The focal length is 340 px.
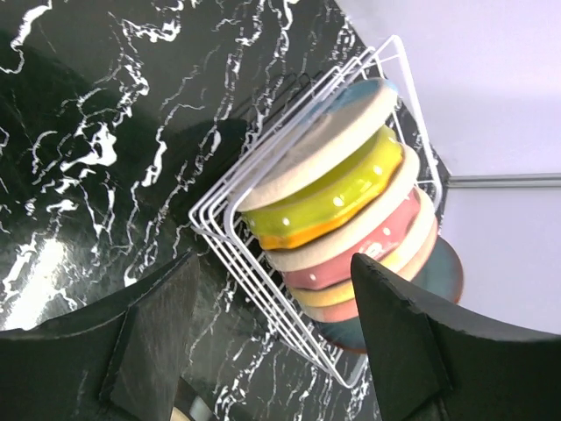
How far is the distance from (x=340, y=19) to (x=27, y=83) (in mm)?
491

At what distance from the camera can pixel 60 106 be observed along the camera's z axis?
0.29m

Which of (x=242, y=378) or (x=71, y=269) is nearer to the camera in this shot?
(x=71, y=269)

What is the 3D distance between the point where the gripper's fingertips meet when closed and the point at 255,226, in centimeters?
20.0

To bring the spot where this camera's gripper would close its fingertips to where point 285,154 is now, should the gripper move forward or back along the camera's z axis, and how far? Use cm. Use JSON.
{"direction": "forward", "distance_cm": 18.2}

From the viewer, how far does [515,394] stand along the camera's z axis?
4.9 cm

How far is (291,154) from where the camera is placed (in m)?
0.32

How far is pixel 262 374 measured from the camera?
1.585 feet

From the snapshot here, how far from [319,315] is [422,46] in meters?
0.51

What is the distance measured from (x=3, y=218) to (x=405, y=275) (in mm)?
361

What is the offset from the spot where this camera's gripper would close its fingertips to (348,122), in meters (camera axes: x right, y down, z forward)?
(0.056, -0.094, 0.130)

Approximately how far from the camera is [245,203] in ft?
1.01

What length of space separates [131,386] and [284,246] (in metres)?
0.27

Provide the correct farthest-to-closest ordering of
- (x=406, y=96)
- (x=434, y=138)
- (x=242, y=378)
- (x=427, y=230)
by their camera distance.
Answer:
(x=434, y=138) → (x=406, y=96) → (x=242, y=378) → (x=427, y=230)

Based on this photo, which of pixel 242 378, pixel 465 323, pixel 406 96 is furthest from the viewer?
pixel 406 96

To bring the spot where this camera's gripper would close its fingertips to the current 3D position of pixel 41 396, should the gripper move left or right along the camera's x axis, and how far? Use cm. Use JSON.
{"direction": "left", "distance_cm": 3.3}

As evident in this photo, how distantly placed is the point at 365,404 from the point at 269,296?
0.41 metres

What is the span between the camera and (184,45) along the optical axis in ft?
1.23

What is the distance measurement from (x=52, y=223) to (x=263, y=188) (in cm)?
18.6

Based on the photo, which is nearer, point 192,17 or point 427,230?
point 427,230

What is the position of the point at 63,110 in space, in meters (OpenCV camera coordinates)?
(-0.191, -0.091, 0.296)

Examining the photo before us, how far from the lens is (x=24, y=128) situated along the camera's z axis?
0.28m

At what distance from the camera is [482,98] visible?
681 millimetres

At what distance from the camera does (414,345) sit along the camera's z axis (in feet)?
0.25

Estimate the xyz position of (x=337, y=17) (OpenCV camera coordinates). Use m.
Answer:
(0.094, -0.332, 0.575)

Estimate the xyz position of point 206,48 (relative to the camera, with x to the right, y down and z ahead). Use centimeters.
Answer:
(-8.8, -19.3, 39.6)

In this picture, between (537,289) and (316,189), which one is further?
(537,289)
